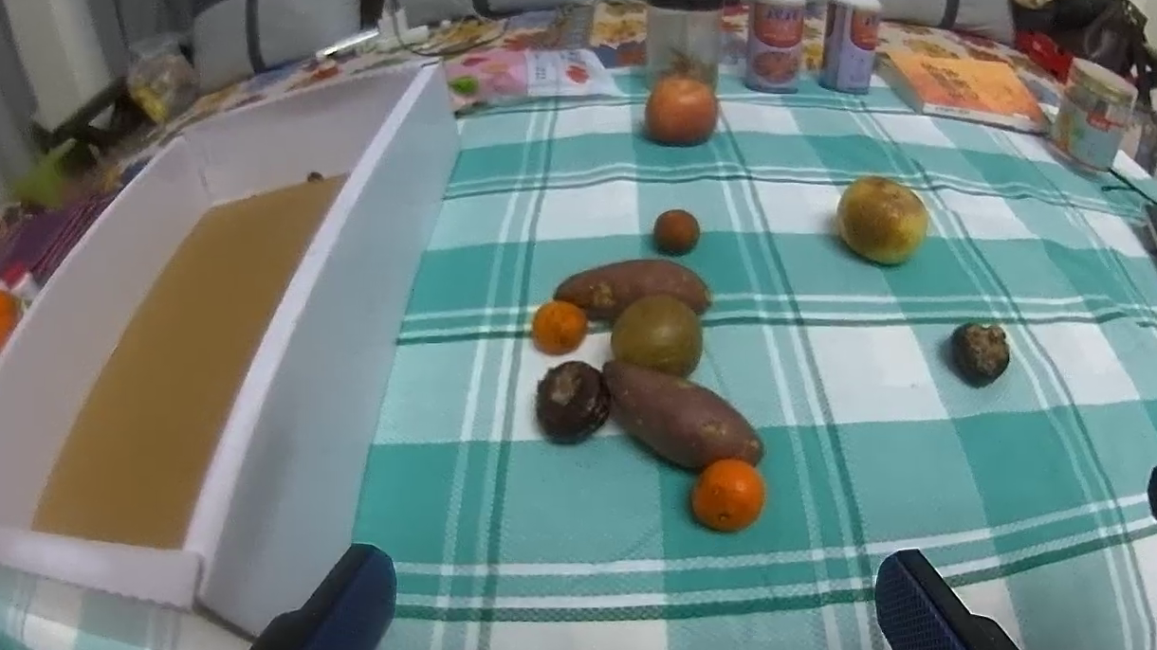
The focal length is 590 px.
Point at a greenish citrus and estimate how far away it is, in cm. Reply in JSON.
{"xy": [657, 334], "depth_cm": 29.5}
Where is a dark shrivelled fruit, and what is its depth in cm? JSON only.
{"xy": [573, 401], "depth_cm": 29.2}
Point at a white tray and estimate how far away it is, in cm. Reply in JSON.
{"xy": [298, 327], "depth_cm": 22.7}
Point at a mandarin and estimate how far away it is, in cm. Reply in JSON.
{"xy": [727, 495], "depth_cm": 24.9}
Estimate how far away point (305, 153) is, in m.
0.489
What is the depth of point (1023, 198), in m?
0.458
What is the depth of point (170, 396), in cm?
32.7
